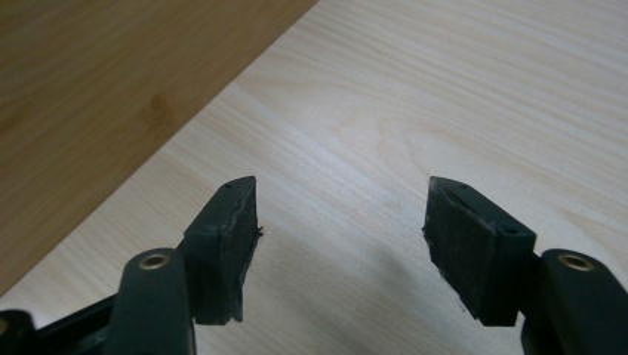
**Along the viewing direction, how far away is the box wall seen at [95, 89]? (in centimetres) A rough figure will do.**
It's 10 cm away.

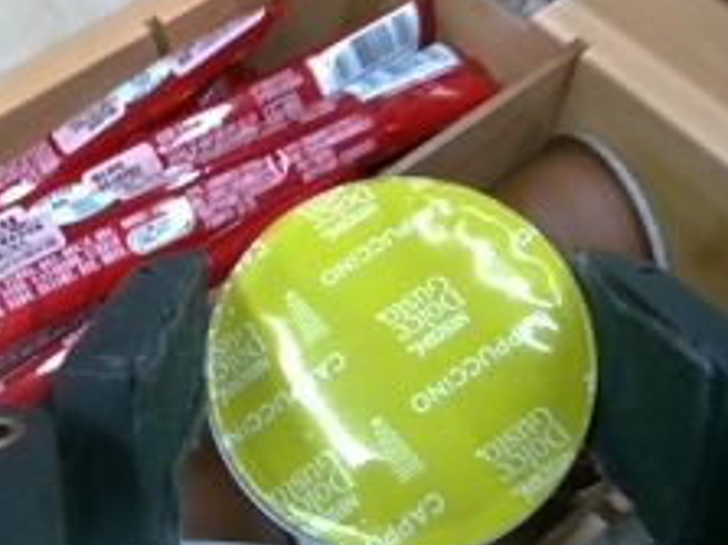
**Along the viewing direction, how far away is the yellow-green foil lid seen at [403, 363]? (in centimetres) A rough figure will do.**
It's 8 cm away.

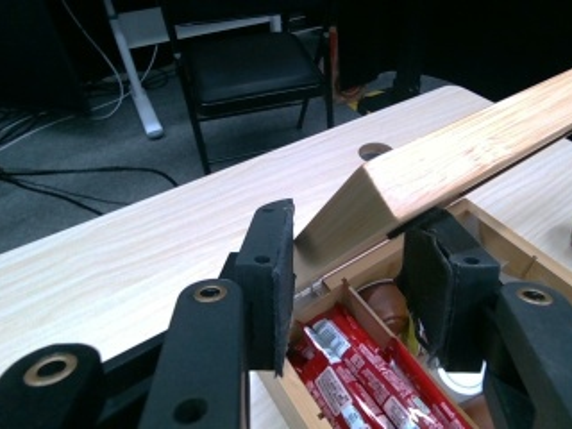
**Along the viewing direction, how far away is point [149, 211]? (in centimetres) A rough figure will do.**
It's 47 cm away.

